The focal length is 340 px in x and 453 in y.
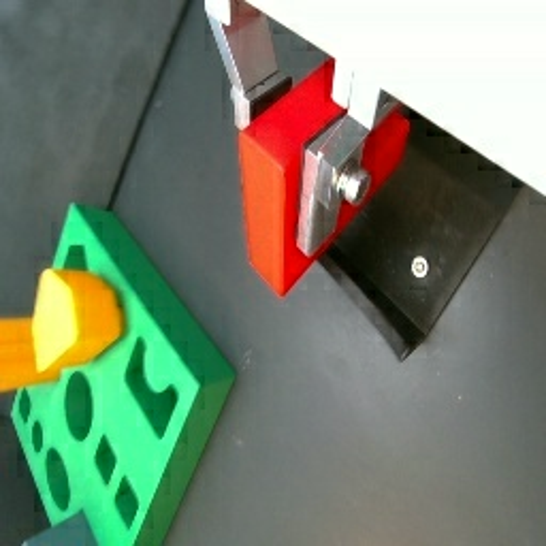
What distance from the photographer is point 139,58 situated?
13.85 inches

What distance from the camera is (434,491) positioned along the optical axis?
215mm

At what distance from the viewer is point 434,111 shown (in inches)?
2.79

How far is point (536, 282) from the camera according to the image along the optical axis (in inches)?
7.55

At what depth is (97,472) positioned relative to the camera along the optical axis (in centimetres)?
31.8

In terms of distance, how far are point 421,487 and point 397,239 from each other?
12.4 centimetres

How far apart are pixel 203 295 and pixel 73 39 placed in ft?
0.780

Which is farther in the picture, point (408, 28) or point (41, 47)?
point (41, 47)

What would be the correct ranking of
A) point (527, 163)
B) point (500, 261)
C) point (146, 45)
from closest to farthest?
point (527, 163) < point (500, 261) < point (146, 45)

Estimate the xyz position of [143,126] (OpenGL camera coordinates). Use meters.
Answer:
(-0.139, 0.127, -0.378)

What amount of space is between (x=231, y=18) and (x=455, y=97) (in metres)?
0.075

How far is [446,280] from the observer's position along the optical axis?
0.209 m

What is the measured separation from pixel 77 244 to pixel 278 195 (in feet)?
1.005

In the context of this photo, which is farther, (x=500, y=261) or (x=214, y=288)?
(x=214, y=288)

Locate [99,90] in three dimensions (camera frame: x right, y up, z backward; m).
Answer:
(-0.180, 0.149, -0.356)

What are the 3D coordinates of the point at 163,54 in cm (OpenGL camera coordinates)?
(-11.1, 17.7, -35.4)

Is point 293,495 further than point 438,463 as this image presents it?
Yes

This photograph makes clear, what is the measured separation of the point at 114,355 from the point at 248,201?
0.229 m

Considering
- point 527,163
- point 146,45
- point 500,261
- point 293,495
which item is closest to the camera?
point 527,163

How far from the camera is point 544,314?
189 mm

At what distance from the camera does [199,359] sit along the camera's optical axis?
28.3cm

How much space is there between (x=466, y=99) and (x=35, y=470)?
1.576ft

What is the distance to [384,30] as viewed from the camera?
2.82 inches
